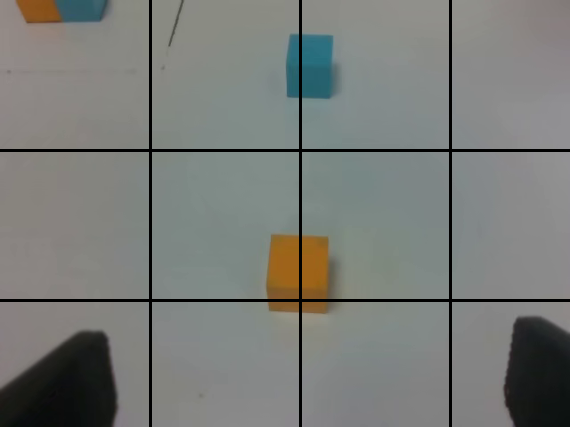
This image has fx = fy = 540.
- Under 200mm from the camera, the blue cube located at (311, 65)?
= No.
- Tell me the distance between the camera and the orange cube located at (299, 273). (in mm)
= 357
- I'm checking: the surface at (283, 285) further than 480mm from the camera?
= No.
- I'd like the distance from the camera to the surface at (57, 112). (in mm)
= 502
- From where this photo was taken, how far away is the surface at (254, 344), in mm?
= 369
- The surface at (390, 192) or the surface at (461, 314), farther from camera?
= surface at (390, 192)
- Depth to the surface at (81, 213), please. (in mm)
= 435
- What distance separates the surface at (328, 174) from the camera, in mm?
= 456
